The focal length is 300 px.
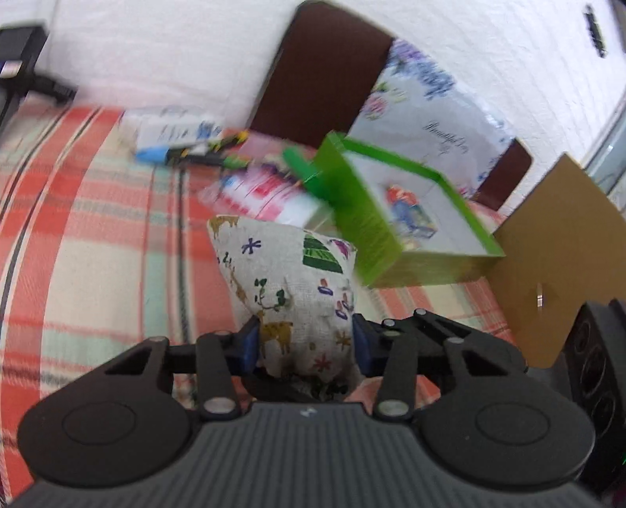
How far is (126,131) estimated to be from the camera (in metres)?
0.276

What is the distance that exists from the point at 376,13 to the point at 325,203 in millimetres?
340

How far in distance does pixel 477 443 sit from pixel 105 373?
0.318ft

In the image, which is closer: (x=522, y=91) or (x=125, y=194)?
(x=125, y=194)

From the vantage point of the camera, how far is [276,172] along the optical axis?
0.332 m

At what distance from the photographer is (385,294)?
32.1cm

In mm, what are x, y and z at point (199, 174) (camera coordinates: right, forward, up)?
(-131, 313, 92)

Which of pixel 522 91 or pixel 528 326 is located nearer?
pixel 528 326

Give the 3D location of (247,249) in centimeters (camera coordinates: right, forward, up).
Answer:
(-3.4, 15.4, 0.3)

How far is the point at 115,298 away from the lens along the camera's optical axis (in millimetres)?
178

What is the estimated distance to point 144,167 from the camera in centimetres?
27.7

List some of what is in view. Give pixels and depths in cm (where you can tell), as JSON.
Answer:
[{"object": "printed cloth pouch", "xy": [291, 290], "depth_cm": 13.6}, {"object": "white carton", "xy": [175, 129], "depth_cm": 28.8}, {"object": "brown cardboard wall", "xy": [566, 250]}, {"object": "open green box", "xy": [396, 218]}]

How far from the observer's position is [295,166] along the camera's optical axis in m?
0.327

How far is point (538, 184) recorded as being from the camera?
387 millimetres

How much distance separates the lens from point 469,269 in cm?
38.6

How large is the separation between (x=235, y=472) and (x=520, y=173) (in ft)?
3.394

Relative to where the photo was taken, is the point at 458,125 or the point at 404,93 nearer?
the point at 404,93

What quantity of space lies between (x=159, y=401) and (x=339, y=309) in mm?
92
